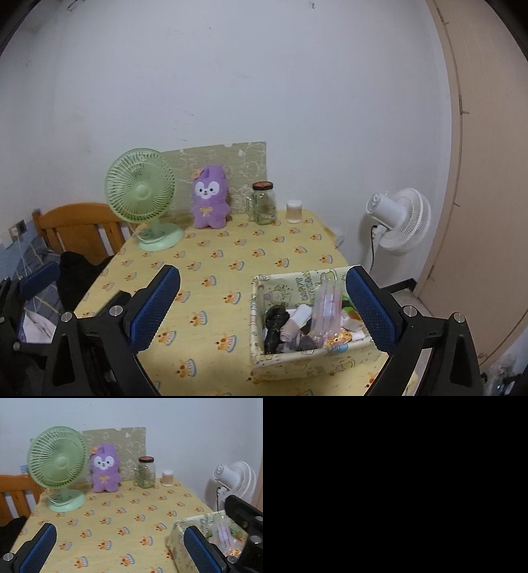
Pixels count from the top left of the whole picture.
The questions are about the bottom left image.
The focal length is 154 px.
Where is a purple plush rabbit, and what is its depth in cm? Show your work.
Location: (103, 468)
Opposite edges: (103, 444), (107, 492)
Size in the image = √((107 − 103)² + (492 − 444)²) = 48 px
Physical size ≈ 22.6 cm
Depth = focal length × physical size / size in the image = 154 × 22.6 / 48 = 72.5 cm
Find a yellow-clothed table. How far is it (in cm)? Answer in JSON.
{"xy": [112, 531], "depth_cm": 46.1}
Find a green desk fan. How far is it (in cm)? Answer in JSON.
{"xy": [56, 461], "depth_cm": 45.6}
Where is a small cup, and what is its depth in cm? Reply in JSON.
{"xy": [167, 477], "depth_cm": 71.9}
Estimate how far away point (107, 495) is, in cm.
68.6
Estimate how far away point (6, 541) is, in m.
0.66
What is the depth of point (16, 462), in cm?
69.8
